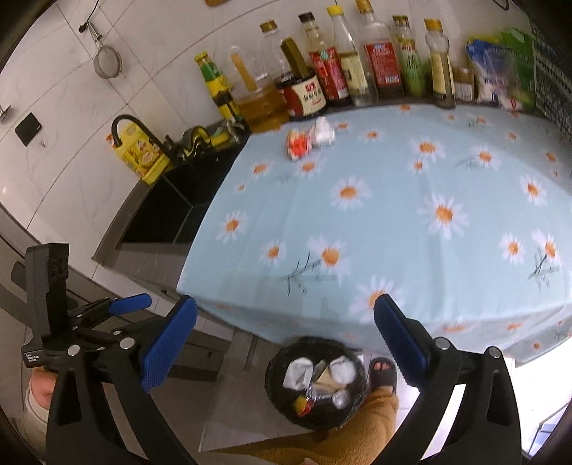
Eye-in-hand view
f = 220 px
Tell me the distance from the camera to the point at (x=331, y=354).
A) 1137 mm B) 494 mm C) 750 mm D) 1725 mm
B
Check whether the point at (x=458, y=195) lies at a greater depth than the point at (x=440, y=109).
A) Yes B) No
B
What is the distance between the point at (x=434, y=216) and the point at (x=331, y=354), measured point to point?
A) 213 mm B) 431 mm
B
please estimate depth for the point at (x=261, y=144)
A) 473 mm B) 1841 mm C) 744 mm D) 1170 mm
A
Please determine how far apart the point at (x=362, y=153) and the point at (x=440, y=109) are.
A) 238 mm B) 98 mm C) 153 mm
A
